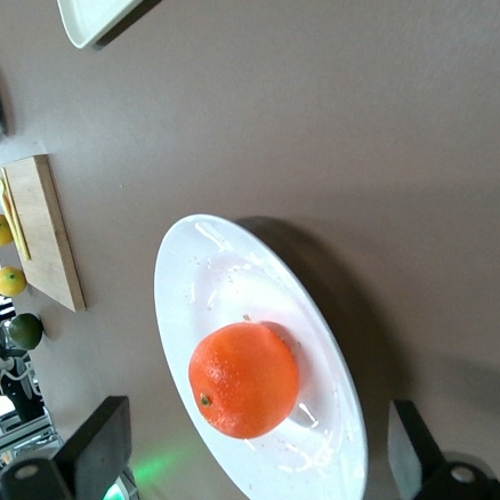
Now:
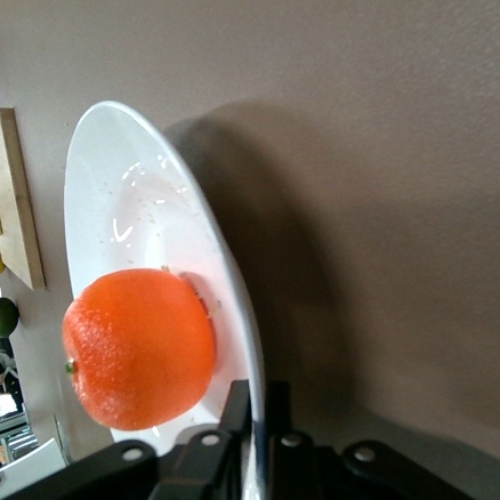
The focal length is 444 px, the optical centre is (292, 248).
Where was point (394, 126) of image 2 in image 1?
[414, 255]
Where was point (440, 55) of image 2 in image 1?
[440, 225]
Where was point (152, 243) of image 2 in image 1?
[231, 297]
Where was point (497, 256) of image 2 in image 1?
[474, 332]
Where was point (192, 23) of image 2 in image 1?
[260, 153]
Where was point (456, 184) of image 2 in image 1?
[451, 292]
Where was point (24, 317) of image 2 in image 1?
[50, 331]
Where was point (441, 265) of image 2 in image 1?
[444, 333]
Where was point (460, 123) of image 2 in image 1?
[452, 262]
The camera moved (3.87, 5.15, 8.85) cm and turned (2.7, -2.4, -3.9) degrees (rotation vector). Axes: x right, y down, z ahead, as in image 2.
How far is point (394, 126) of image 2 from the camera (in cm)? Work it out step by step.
Match in image 1: (414, 255)
Lens distortion: small
Corrected for the turn = (414, 255) rotated by (-2.7, 2.4, 3.9) degrees = (433, 285)
Disparity in y = 285 - 126 = 159 px
Pixels from centre = 285 - 248 = 37 px
Depth = (focal length × move down - pixels from centre × move ahead) / disparity = (444 × 5.15 - 37 × 8.85) / 159 = (2286.6 - 327.45) / 159 = 1959.15 / 159 = 12.3 cm
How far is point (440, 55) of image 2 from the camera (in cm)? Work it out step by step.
Match in image 1: (440, 225)
Lens distortion: small
Corrected for the turn = (440, 225) rotated by (-2.7, 2.4, 3.9) degrees = (461, 257)
Disparity in y = 257 - 55 = 202 px
Pixels from centre = 257 - 248 = 9 px
Depth = (focal length × move down - pixels from centre × move ahead) / disparity = (444 × 5.15 - 9 × 8.85) / 202 = (2286.6 - 79.65) / 202 = 2206.95 / 202 = 10.9 cm
